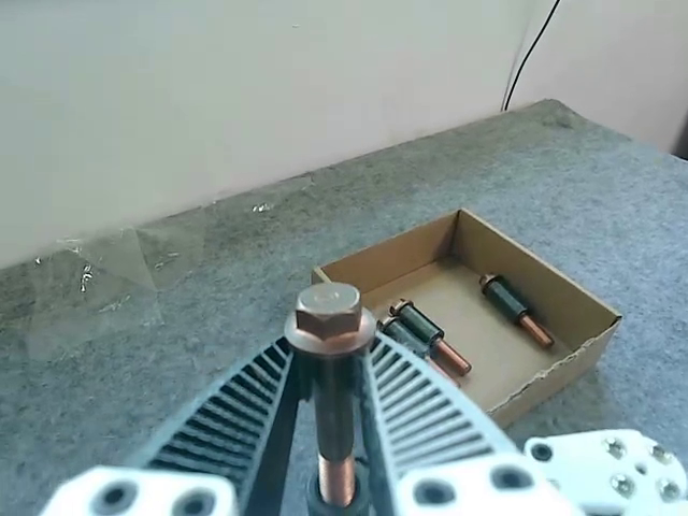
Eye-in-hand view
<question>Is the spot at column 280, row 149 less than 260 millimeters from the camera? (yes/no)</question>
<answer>No</answer>
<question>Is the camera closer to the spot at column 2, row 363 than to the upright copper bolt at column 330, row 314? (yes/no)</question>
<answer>No</answer>
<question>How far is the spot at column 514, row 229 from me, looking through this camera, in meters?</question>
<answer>0.474 meters from the camera.</answer>
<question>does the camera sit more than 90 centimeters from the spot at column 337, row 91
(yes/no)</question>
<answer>No</answer>
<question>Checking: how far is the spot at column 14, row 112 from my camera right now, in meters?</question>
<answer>Roughly 0.376 meters from the viewpoint.</answer>
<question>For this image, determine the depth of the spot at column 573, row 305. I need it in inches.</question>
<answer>It's about 13.7 inches away.</answer>
